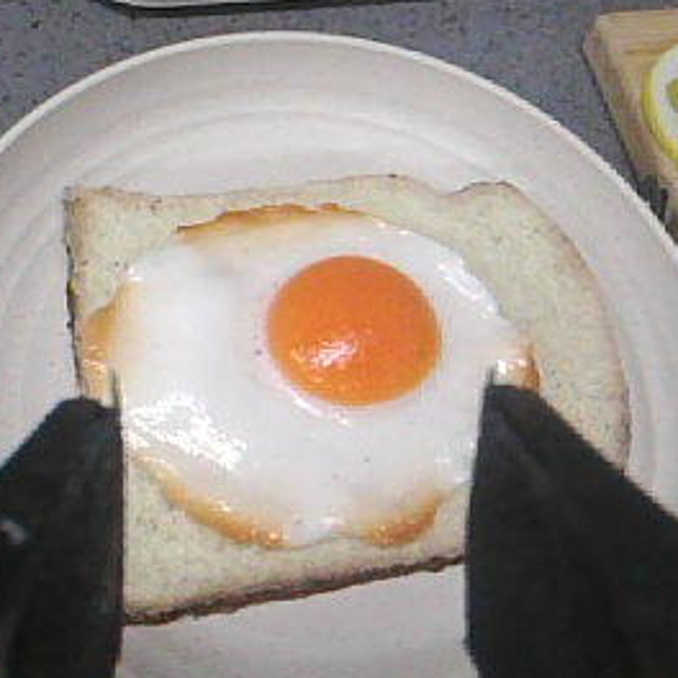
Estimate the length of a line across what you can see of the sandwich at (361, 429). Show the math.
Actual size ≈ 10.2 cm
Edge pixels: (312, 182), (390, 573)
Size in pixels = √((390 - 312)² + (573 - 182)²) = 399 px
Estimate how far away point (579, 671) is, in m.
0.088
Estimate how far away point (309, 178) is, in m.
0.352
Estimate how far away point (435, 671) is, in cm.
28.2
